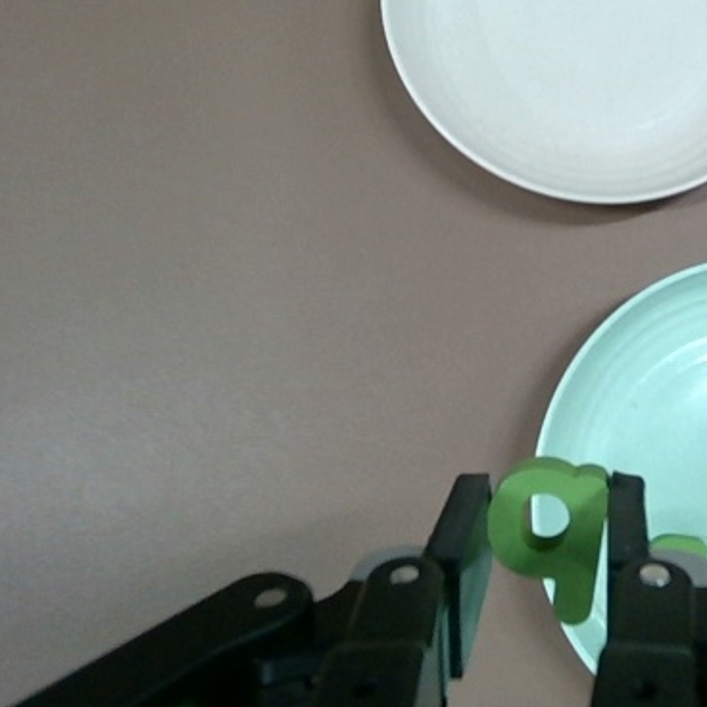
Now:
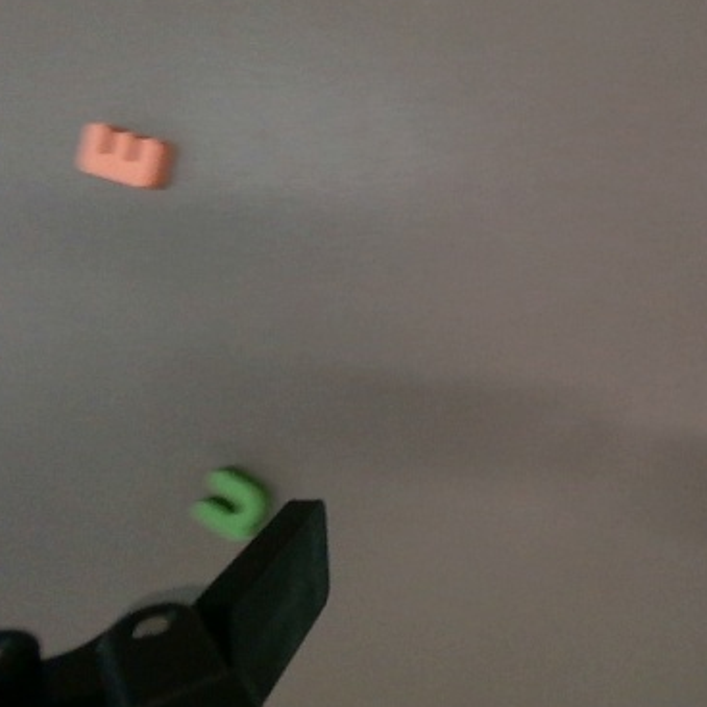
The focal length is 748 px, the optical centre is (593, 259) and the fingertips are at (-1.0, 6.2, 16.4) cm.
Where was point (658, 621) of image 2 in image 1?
out of view
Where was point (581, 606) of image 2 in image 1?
out of view
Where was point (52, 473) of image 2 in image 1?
out of view
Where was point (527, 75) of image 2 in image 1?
[203, 380]
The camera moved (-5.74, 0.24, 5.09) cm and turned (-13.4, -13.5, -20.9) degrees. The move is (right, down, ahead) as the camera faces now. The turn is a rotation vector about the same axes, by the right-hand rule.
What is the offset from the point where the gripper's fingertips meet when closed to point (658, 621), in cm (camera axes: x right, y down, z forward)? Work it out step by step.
In image 1: out of view, so can't triangulate
Depth ~ 29.3 cm
Right of the camera = (x - centre x) * depth / focal length = (658 - 593) * 29.3 / 748 = 2.5 cm
Down from the camera = (y - centre y) * depth / focal length = (621 - 259) * 29.3 / 748 = 14.2 cm
Offset = (right, down, depth) - fingertips = (2.5, 14.2, 29.3) - (-1.0, 6.2, 16.4) = (3.5, 8.0, 12.9) cm
Would closing now pinch that exact spot? no
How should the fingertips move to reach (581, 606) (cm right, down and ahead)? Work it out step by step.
In image 1: out of view, so can't triangulate
Depth ~ 29.5 cm
Right of the camera = (x - centre x) * depth / focal length = (581 - 593) * 29.5 / 748 = -0.5 cm
Down from the camera = (y - centre y) * depth / focal length = (606 - 259) * 29.5 / 748 = 13.7 cm
Offset = (right, down, depth) - fingertips = (-0.5, 13.7, 29.5) - (-1.0, 6.2, 16.4) = (0.5, 7.5, 13.1) cm
Would closing now pinch that exact spot? no
